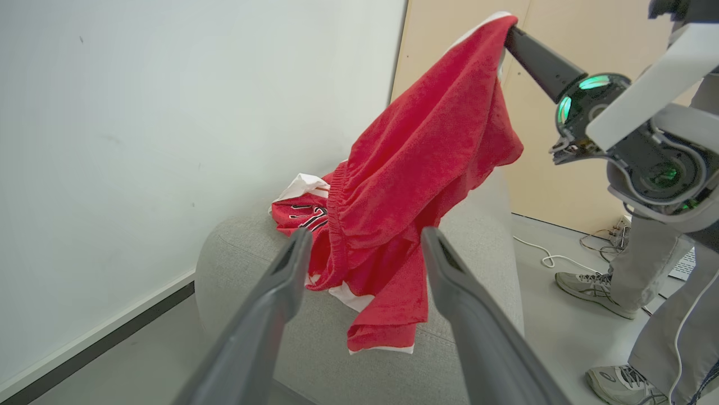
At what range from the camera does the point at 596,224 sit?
140.0 cm

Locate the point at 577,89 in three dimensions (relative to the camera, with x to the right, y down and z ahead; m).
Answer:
(0.147, -0.085, 0.180)

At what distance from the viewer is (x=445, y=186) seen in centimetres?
22.3

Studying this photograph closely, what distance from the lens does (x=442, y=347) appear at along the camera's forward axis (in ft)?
1.15

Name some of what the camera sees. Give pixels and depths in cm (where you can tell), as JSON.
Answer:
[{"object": "person", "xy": [646, 253], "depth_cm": 77.2}, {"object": "beige panel", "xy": [561, 169]}, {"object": "white cable", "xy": [549, 260]}]

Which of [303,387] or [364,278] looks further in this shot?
[303,387]

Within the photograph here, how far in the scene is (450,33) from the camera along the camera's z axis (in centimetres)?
128.2

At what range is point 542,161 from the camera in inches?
53.78

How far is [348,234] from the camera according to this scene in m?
0.26

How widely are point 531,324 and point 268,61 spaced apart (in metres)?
1.10

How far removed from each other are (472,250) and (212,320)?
1.611ft

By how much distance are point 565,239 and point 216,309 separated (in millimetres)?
1584

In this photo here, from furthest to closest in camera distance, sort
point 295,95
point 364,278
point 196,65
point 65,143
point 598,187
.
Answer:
point 598,187 > point 295,95 > point 196,65 > point 65,143 > point 364,278

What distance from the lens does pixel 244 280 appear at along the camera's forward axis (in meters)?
0.43

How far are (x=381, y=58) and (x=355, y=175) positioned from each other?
1.32 metres

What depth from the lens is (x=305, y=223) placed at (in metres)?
0.42

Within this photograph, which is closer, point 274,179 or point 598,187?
point 274,179

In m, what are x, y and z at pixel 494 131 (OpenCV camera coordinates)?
(0.103, -0.064, 0.209)
